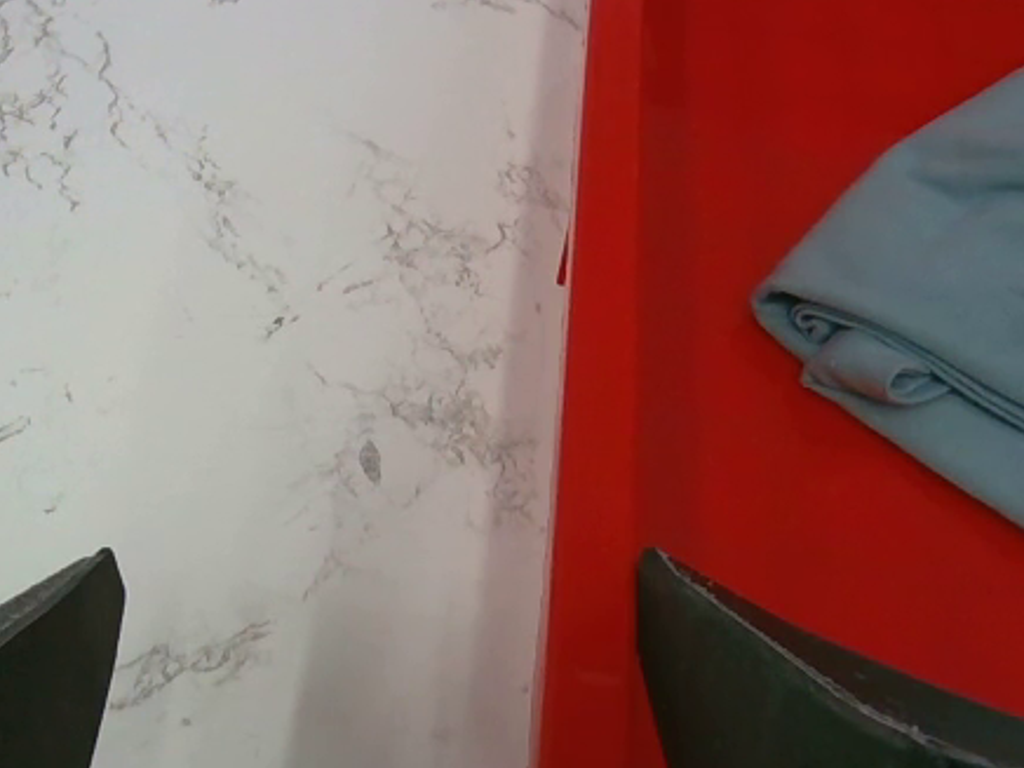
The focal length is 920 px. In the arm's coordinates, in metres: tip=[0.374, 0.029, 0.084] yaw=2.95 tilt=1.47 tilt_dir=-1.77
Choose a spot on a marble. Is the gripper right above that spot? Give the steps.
Marble: at (85, 219)
Where the gripper would land: (366, 731)
Gap right in the image ≈ -0.091 m
Gap up in the image ≈ 0.165 m
Image right, in the arm's axes = (cos(yaw), sin(yaw)) = (cos(2.95), sin(2.95)) = (-0.982, 0.190)
Image up, in the arm's axes = (-sin(yaw), cos(yaw)) = (-0.190, -0.982)
Move = gap right · image right + gap up · image up = -0.091 · (-0.982, 0.190) + 0.165 · (-0.190, -0.982) = (0.058, -0.179) m
Goal = tip + move = (0.374, 0.029) + (0.058, -0.179) = (0.432, -0.150) m
Distance to move = √(0.058² + (-0.179)²) = 0.188 m
Lined up (within 0.02 m)? 0.188 ≥ 0.02, so no
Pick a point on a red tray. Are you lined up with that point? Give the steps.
Red tray: at (783, 29)
Where the gripper would land: (366, 731)
Gap right in the image ≈ 0.162 m
Gap up in the image ≈ 0.269 m
Image right, in the arm's axes = (cos(yaw), sin(yaw)) = (cos(2.95), sin(2.95)) = (-0.982, 0.190)
Image up, in the arm's axes = (-sin(yaw), cos(yaw)) = (-0.190, -0.982)
Move = gap right · image right + gap up · image up = 0.162 · (-0.982, 0.190) + 0.269 · (-0.190, -0.982) = (-0.210, -0.233) m
Goal = tip + move = (0.374, 0.029) + (-0.210, -0.233) = (0.164, -0.204) m
Distance to move = √((-0.210)² + (-0.233)²) = 0.314 m
Lined up (within 0.02 m)? 0.314 ≥ 0.02, so no
